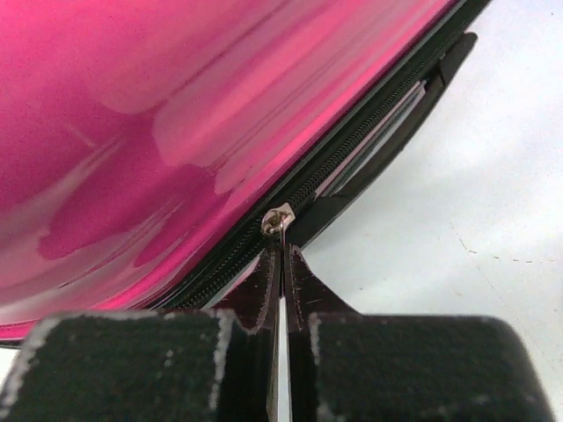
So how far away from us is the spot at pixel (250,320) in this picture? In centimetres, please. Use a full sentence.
The spot at pixel (250,320) appears at a camera distance of 7.3 centimetres.
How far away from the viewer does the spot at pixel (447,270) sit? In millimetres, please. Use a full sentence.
The spot at pixel (447,270) lies at roughly 265 millimetres from the camera.
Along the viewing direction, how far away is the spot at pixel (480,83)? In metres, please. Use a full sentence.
Relative to the camera, the spot at pixel (480,83) sits at a depth of 0.340 metres.
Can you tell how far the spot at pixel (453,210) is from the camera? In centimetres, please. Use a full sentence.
Measured from the camera, the spot at pixel (453,210) is 28.5 centimetres away.
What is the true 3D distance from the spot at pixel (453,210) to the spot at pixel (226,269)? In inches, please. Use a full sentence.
The 3D distance between the spot at pixel (453,210) and the spot at pixel (226,269) comes to 8.8 inches.
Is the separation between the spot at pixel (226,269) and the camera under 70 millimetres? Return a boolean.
false
